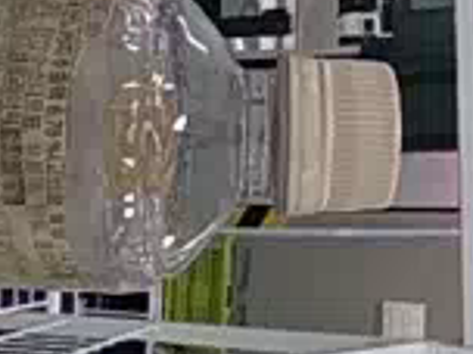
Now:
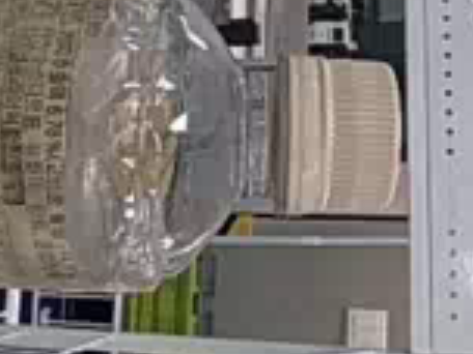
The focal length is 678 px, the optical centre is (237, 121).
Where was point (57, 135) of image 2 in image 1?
moved
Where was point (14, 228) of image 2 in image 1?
moved
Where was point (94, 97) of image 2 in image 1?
moved
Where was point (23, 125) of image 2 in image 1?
moved
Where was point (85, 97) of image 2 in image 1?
moved
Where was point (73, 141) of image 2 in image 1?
moved
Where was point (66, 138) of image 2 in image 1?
moved
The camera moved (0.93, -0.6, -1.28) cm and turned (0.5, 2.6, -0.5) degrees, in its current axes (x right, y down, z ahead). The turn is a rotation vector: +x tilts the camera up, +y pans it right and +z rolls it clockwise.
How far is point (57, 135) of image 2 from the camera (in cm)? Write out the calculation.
Same point in image 1: it moved, so can't triangulate
Estimated depth ≈ 9.9 cm
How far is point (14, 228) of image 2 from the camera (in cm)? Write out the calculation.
Same point in image 1: it moved, so can't triangulate
Estimated depth ≈ 10.2 cm
